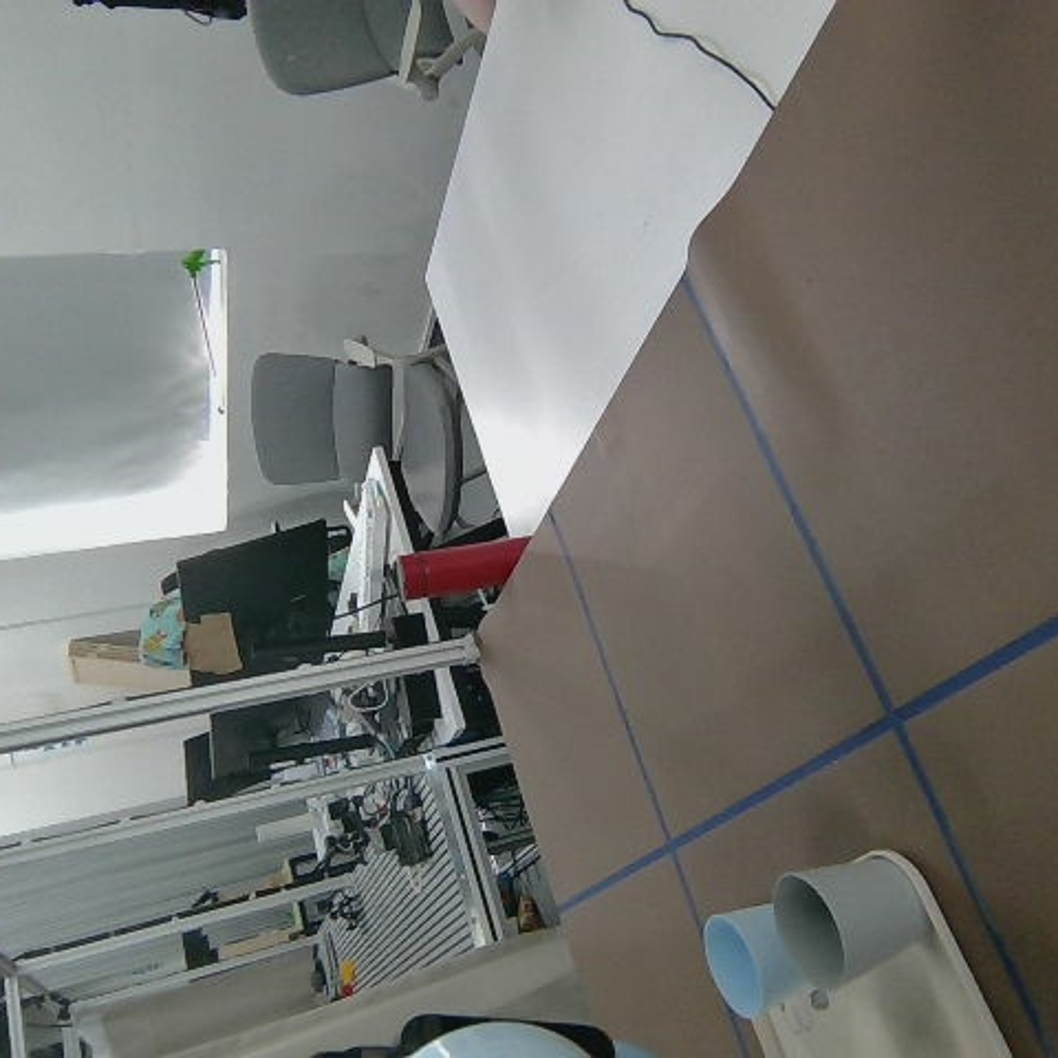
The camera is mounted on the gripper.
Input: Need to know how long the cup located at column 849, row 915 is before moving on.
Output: 3.8 inches
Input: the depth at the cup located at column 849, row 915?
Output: 25.6 inches
